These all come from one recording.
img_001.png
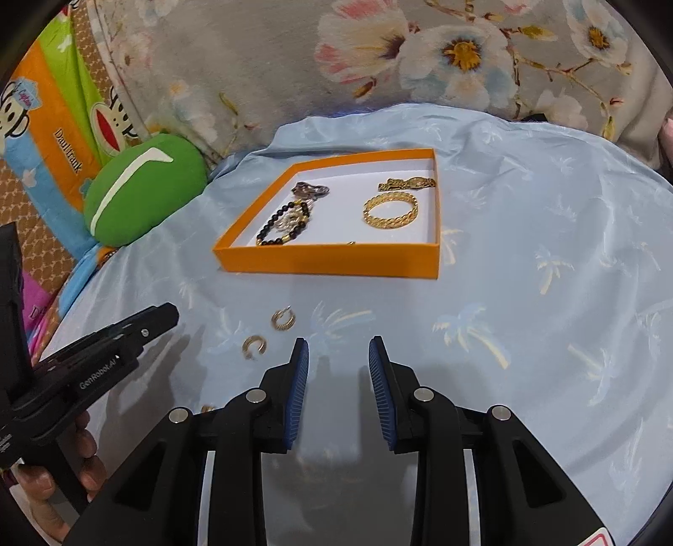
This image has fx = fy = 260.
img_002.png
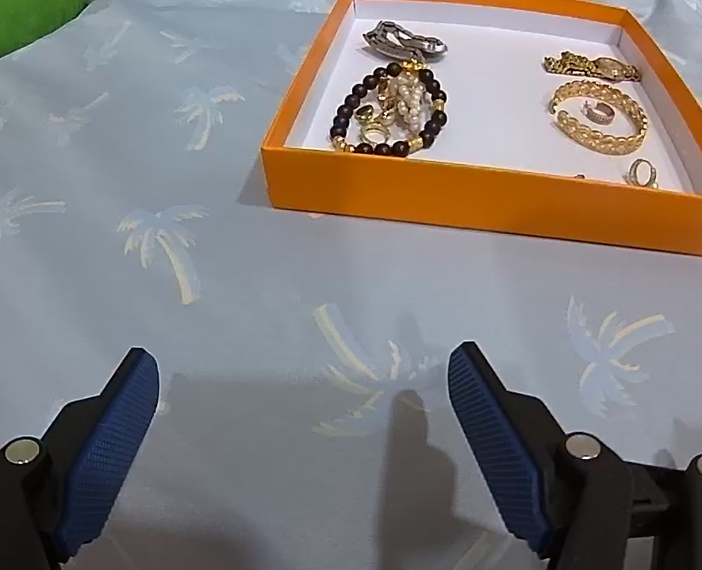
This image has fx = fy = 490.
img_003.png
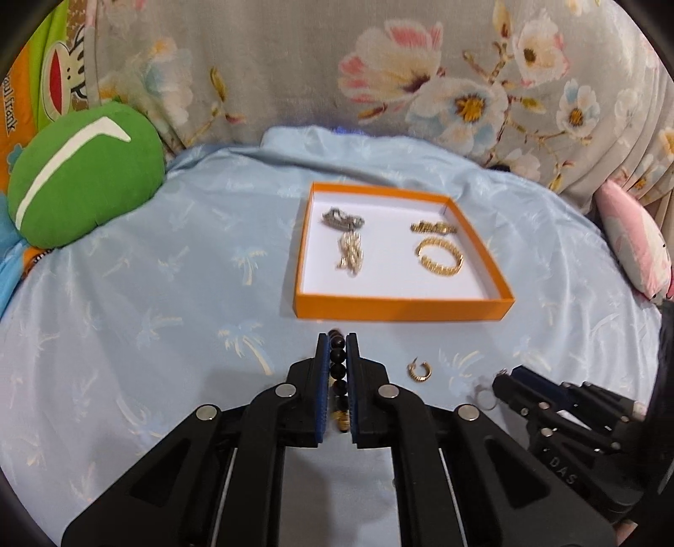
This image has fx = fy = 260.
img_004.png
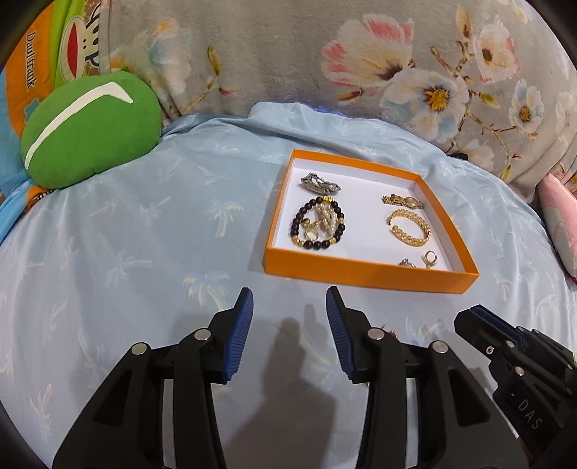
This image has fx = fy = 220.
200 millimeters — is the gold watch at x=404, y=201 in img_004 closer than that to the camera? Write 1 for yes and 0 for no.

0

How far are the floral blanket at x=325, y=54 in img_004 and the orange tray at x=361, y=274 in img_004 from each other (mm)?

400 millimeters

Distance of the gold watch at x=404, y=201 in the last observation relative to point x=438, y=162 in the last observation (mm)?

169 millimeters

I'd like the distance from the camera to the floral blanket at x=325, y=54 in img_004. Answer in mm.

314 millimeters

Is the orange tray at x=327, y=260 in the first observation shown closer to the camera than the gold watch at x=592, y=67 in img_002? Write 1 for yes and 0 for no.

1

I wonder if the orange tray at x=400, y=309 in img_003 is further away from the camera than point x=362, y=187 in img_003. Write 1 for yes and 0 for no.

0

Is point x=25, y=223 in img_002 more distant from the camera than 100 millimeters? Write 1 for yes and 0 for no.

1

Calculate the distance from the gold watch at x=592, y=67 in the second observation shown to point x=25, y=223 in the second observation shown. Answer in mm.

332 millimeters

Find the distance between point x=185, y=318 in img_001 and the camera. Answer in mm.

215 millimeters

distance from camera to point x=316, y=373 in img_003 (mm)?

88 millimeters

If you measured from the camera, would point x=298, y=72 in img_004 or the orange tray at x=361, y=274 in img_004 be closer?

the orange tray at x=361, y=274 in img_004

